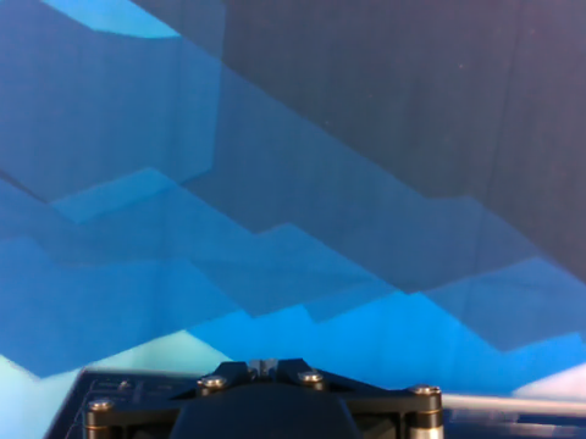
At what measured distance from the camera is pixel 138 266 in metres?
0.373

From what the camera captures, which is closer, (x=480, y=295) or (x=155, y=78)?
(x=155, y=78)

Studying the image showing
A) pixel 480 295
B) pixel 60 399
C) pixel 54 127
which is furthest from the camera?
pixel 480 295

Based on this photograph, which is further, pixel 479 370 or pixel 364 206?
pixel 479 370

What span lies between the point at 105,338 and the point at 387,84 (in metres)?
0.259

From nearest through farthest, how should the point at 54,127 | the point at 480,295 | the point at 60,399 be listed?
the point at 54,127
the point at 60,399
the point at 480,295

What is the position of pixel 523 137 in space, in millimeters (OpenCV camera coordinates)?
(160, -57, 394)

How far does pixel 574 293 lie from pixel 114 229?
1.109ft

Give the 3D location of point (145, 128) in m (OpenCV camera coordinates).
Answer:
(-0.096, -0.059, 0.357)

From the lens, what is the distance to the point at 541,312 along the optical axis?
0.421m

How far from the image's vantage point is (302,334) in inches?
15.67

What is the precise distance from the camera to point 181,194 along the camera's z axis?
1.208 feet

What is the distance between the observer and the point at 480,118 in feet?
1.271

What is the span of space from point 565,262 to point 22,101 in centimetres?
39.3

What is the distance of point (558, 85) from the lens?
391 millimetres

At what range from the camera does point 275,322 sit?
0.394 m

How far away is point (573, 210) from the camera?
410 mm

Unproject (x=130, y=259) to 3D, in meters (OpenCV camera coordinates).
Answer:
(-0.111, 0.027, 0.371)

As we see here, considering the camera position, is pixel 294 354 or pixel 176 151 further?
pixel 294 354

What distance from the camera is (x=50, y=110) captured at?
1.138 feet

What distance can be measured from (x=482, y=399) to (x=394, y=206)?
16.7cm

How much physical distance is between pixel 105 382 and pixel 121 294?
0.059 meters

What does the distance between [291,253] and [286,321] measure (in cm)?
5.0
